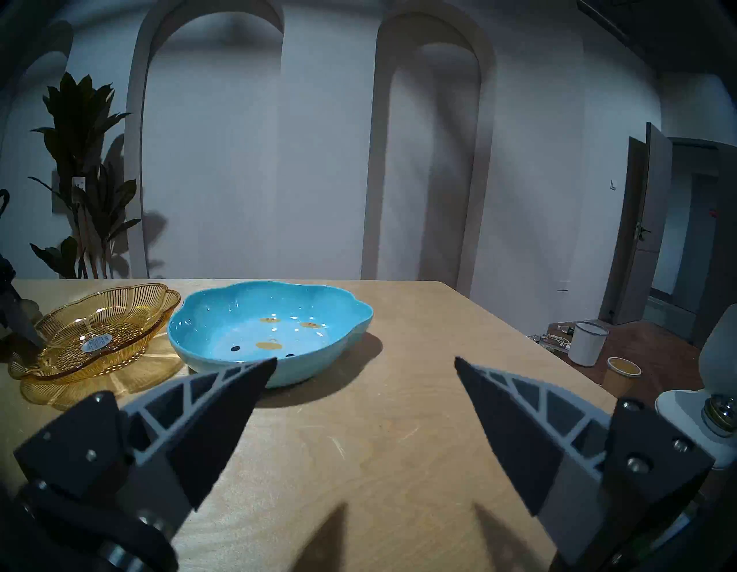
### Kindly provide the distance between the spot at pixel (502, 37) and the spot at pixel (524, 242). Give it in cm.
Approximately 138.0 centimeters.

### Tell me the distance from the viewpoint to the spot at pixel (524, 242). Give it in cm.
About 192.8 centimeters.

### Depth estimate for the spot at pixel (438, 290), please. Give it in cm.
The camera is 62.1 centimeters from the spot at pixel (438, 290).

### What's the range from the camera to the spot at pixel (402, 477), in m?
The depth is 0.185 meters.

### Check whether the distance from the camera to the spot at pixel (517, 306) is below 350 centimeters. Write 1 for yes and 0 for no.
1

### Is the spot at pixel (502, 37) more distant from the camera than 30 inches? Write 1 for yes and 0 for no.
1

